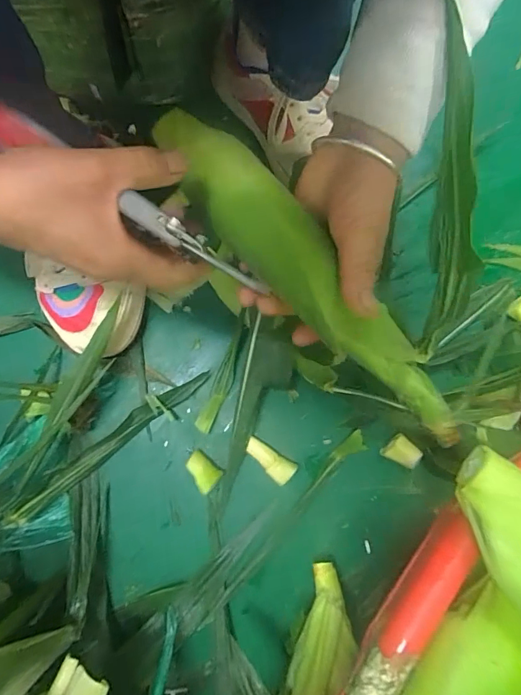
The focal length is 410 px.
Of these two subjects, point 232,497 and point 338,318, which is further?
point 232,497

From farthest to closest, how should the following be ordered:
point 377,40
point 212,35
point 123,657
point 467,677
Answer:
point 212,35 > point 123,657 > point 377,40 > point 467,677

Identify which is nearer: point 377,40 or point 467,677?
point 467,677

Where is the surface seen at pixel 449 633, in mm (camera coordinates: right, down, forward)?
(100, 151, 226)

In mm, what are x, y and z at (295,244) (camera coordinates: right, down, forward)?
(23, -66, 261)

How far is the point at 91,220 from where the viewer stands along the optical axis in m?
0.218

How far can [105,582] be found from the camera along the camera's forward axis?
422mm

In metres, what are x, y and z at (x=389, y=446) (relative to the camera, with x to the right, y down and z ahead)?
(0.130, 0.100, 0.424)

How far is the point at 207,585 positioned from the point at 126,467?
0.454 ft

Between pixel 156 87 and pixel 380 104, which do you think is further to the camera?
pixel 156 87

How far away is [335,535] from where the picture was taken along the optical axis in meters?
0.424

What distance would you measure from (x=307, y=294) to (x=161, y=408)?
0.761 ft

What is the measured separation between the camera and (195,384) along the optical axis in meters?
0.431

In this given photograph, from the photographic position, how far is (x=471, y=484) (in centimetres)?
21.1

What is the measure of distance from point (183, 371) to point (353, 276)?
25.4 cm

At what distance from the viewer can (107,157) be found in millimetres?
211

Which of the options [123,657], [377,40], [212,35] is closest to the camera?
[377,40]

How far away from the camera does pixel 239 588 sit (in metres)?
0.418

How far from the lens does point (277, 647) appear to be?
16.14 inches

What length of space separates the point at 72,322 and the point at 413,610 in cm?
36.0

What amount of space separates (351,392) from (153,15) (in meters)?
0.400

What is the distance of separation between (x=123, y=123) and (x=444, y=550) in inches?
20.24

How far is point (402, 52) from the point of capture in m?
0.232
